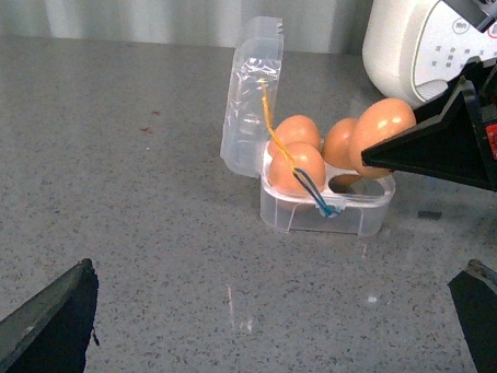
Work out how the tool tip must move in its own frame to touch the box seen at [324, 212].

In the gripper frame, the offset from the fingertips to the box seen at [324, 212] is 5.3 centimeters right, 9.9 centimeters down and 17.4 centimeters forward.

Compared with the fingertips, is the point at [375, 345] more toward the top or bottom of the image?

The point at [375, 345] is closer to the bottom edge than the fingertips.

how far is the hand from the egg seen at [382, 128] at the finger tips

About 21.7 centimeters from the egg seen at [382, 128].

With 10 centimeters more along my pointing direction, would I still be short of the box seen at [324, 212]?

Yes

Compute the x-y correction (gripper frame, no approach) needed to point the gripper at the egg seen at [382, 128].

Move the gripper 8.9 centimeters right and 4.4 centimeters down.

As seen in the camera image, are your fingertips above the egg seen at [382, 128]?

No.

